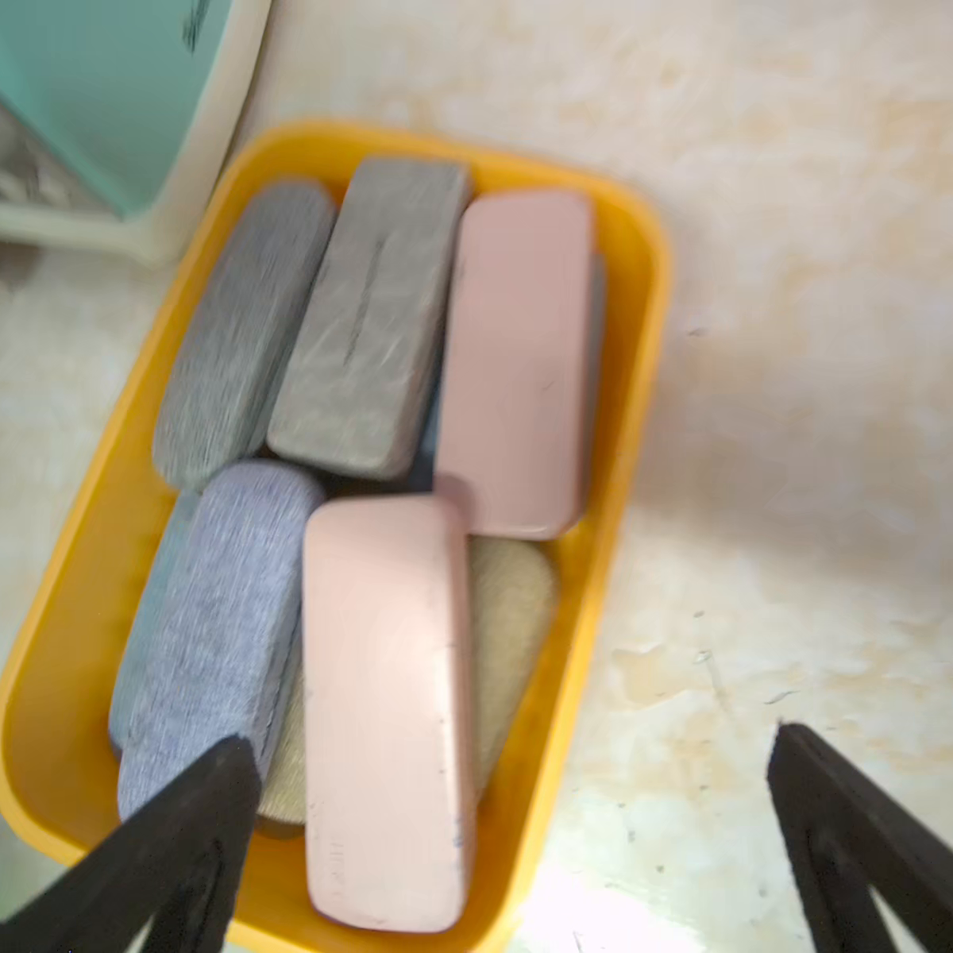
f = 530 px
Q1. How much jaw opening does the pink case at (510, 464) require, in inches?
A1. around 2.8in

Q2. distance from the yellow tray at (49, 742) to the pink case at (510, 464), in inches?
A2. around 9.5in

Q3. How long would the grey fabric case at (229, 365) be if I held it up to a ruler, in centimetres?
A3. around 15.9cm

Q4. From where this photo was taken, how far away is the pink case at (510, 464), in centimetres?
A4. around 24.9cm

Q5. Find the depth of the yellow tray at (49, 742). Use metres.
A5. around 0.244m

